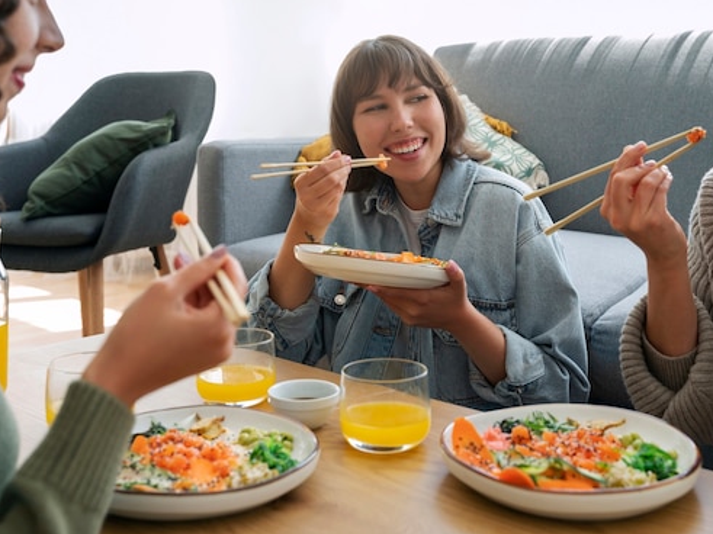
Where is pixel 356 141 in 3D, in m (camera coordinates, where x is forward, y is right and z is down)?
(1.96, 0.00, -0.28)

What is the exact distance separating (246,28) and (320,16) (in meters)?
0.43

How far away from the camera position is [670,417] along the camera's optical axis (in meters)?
1.38

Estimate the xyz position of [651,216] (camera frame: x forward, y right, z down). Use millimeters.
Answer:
(1304, 435, -74)

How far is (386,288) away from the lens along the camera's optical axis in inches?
57.2

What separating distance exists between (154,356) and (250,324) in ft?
3.40

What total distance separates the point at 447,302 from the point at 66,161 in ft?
7.70

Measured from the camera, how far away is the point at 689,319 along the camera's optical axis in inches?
53.9

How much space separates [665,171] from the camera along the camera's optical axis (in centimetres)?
133

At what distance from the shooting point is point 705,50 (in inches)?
110

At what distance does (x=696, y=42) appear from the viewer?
2823mm

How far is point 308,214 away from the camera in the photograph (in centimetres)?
171

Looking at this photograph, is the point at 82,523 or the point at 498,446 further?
the point at 498,446

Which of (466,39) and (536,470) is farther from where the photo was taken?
(466,39)

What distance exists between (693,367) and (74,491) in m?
1.00

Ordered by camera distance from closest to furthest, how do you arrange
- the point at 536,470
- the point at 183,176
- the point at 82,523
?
the point at 82,523 < the point at 536,470 < the point at 183,176

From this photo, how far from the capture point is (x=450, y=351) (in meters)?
1.70

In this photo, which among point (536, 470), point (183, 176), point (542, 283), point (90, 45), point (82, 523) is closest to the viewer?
point (82, 523)

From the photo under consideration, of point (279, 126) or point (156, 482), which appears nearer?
point (156, 482)

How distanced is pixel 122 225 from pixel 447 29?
6.16 ft

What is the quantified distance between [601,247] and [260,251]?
1066mm

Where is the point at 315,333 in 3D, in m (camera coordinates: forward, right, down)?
(1.83, -0.08, 0.14)

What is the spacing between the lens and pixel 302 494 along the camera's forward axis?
992 mm
